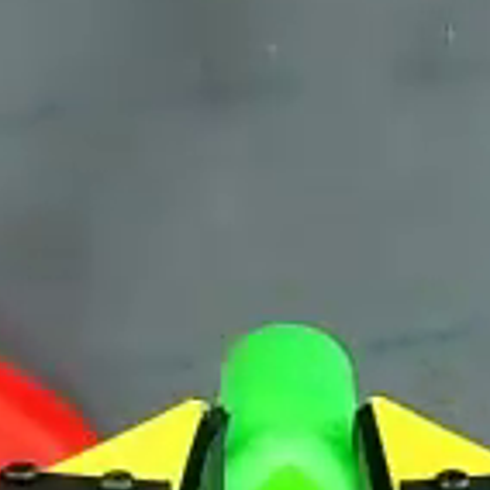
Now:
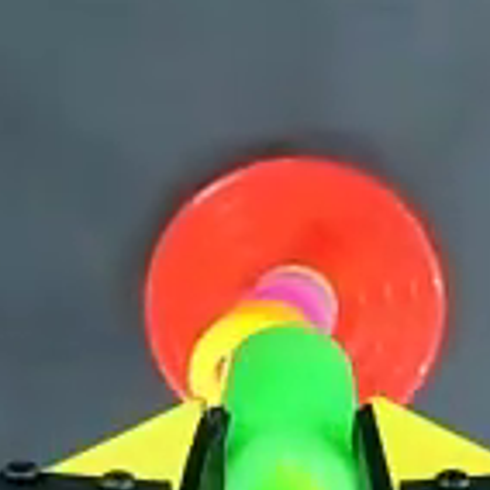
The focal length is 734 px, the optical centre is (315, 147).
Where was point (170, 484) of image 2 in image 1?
on the gripper
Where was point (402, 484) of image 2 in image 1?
on the gripper
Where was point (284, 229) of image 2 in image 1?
out of view
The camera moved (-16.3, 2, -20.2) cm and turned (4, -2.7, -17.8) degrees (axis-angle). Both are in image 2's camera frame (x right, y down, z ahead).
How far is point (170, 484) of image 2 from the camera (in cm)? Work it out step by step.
Match in image 1: it moves with the camera, so can't triangulate
Estimated depth ≈ 8.8 cm
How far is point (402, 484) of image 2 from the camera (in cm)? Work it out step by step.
Match in image 1: it moves with the camera, so can't triangulate
Estimated depth ≈ 9.0 cm
